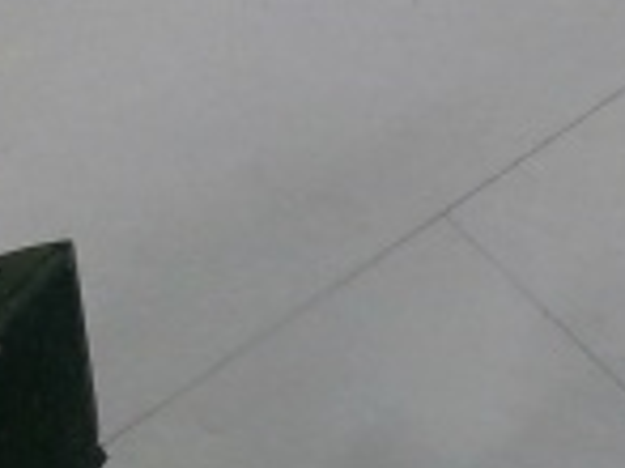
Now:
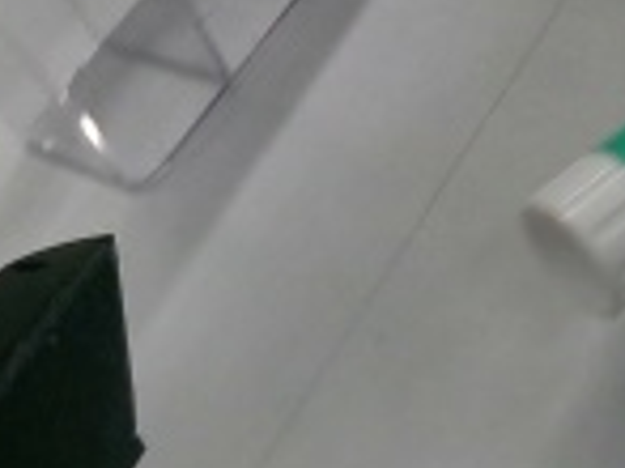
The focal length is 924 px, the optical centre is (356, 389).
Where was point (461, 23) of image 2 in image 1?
out of view
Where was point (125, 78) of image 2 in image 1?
out of view
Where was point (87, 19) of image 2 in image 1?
out of view
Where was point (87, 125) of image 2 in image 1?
out of view
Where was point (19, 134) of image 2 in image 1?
out of view
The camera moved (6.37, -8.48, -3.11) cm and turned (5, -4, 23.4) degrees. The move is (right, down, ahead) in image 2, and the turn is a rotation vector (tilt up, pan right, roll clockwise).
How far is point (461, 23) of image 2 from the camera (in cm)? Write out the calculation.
Same point in image 1: out of view, so can't triangulate
Depth by eye ~ 24.8 cm
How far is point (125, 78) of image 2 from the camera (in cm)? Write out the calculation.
Same point in image 1: out of view, so can't triangulate
Depth by eye ~ 27.6 cm
